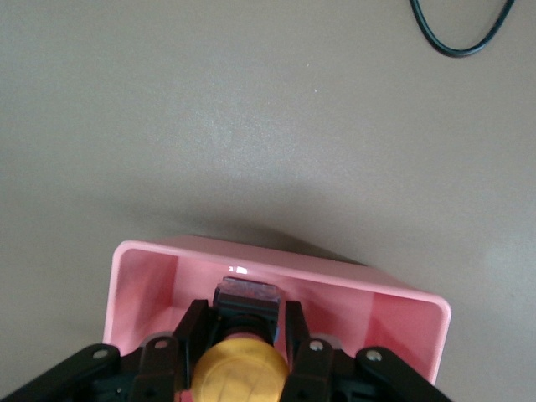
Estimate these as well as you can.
the pink box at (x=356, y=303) left-right relation to gripper: Right
the yellow button distance (gripper tips): 5.0 cm
sensor-to-pink box distance: 20.5 cm
